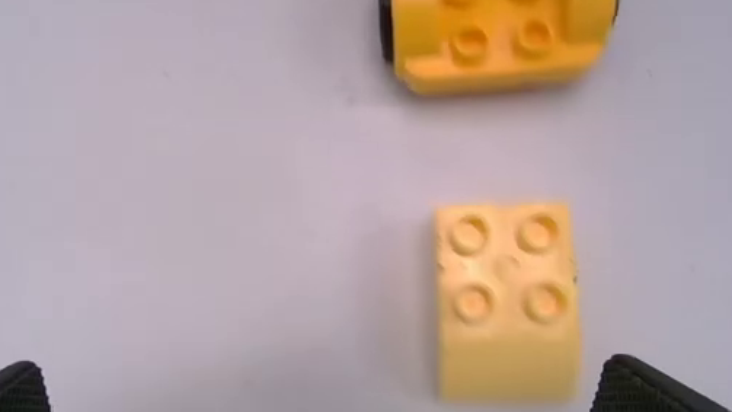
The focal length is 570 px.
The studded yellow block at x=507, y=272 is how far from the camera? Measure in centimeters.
about 13.3cm

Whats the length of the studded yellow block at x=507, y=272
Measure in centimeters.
about 4.6cm

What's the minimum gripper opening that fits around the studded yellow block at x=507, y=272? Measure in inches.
about 1.2in

